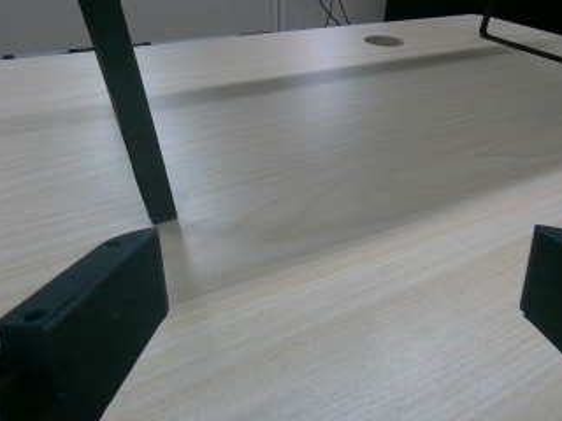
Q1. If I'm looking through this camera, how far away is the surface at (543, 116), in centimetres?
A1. 36.1 centimetres.

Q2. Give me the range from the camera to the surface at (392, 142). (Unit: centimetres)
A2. 31.6 centimetres.

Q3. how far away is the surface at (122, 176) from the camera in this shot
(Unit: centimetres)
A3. 28.6 centimetres.

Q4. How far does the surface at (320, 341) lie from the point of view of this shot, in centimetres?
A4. 17.5 centimetres.

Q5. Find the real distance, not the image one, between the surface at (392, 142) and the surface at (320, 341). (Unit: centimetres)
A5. 19.9 centimetres.

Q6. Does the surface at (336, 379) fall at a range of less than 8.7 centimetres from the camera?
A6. No.

